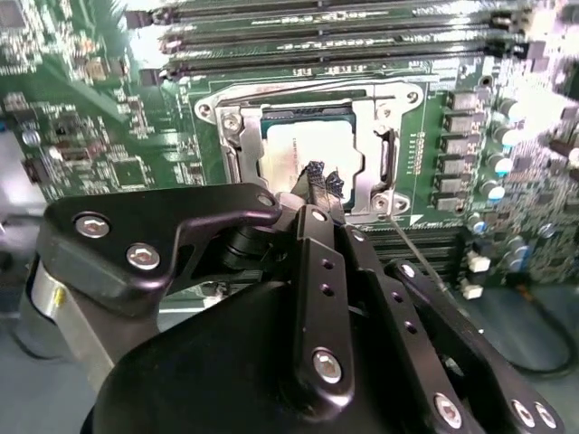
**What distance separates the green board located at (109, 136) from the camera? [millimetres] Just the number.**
173

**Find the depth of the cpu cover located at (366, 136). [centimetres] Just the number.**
16.2

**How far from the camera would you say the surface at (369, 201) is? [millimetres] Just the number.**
180

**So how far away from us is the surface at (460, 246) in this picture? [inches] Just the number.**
7.5

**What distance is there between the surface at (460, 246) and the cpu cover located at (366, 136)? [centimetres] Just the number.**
8.2

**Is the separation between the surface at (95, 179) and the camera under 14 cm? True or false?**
False.

